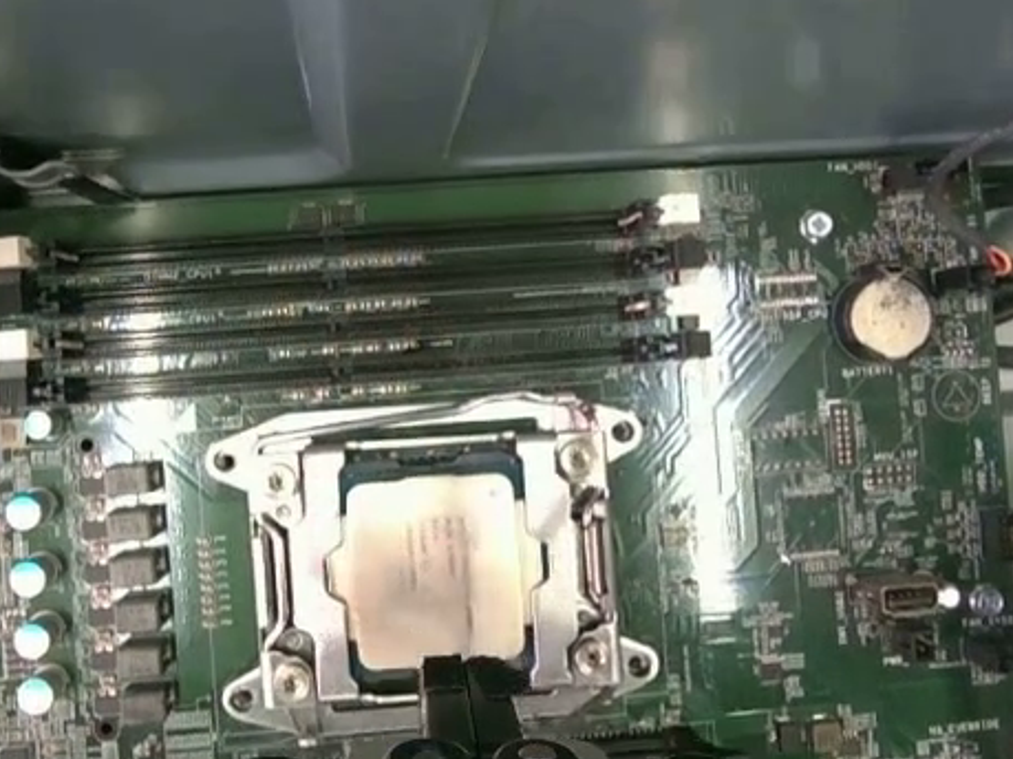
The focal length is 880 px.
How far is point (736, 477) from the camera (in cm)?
21.1
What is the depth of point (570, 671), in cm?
20.2
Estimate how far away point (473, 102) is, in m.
0.162
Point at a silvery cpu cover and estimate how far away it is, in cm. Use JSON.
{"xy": [318, 572], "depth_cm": 19.9}
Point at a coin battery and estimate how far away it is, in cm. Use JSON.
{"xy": [881, 314], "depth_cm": 20.8}
